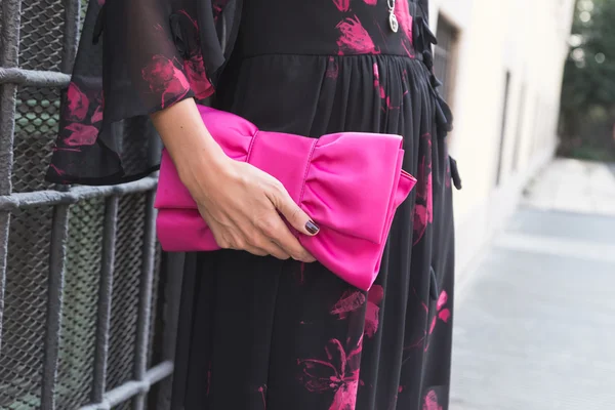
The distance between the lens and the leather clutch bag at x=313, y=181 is 1.105 metres.
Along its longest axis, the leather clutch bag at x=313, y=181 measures 0.260 metres.
